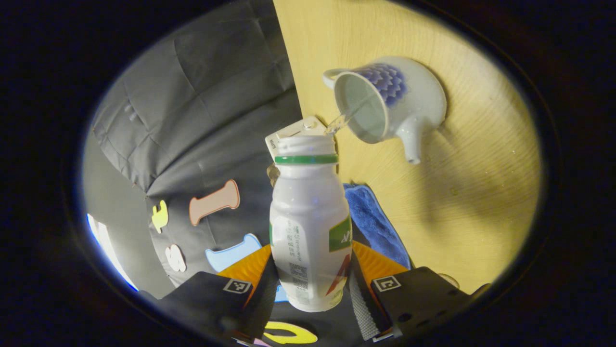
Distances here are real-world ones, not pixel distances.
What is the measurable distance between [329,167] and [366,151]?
245 millimetres

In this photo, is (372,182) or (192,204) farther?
(192,204)

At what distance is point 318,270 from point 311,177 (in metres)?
0.071

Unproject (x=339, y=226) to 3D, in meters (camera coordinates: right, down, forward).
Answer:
(0.020, 0.036, 0.088)

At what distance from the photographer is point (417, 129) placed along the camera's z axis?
0.098 m

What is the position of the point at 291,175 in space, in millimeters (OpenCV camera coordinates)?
(-9, 0, 88)

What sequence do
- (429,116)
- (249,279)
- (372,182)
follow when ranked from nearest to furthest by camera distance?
(249,279)
(429,116)
(372,182)

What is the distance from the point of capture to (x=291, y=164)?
0.282 feet

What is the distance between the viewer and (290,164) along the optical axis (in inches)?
3.40

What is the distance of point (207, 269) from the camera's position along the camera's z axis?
42.0cm

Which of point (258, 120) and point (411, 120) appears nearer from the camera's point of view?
point (411, 120)

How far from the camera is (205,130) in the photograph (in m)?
0.542

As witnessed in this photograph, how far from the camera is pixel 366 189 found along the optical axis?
1.136ft

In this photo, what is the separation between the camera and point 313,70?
276 mm

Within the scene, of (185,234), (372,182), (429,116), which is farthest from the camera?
(185,234)

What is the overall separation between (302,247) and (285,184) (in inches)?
1.77

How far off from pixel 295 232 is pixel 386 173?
253 mm

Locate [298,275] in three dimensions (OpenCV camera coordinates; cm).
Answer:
(-0.7, 8.3, 8.8)

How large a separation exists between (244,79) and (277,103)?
198 mm

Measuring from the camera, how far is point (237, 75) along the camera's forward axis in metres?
0.416

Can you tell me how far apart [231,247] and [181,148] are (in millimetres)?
574

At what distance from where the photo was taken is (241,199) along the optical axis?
0.536 meters

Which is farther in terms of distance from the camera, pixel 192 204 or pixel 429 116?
pixel 192 204
